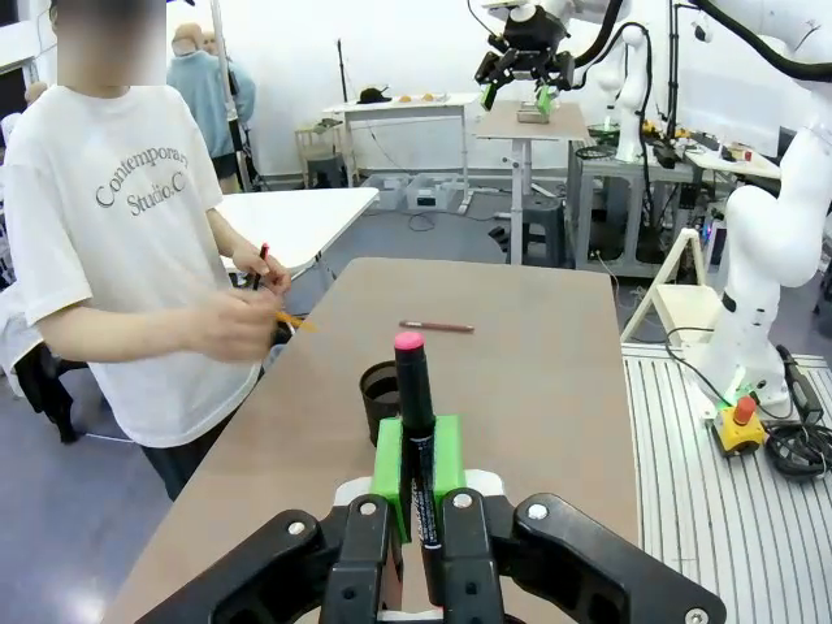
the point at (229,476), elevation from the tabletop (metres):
0.00
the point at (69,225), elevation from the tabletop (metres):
0.36
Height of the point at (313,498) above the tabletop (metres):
0.00
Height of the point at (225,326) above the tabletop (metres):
0.22
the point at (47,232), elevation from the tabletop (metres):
0.37
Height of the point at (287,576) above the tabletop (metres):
0.41
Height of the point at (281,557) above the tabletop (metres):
0.42
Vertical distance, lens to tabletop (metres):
0.51
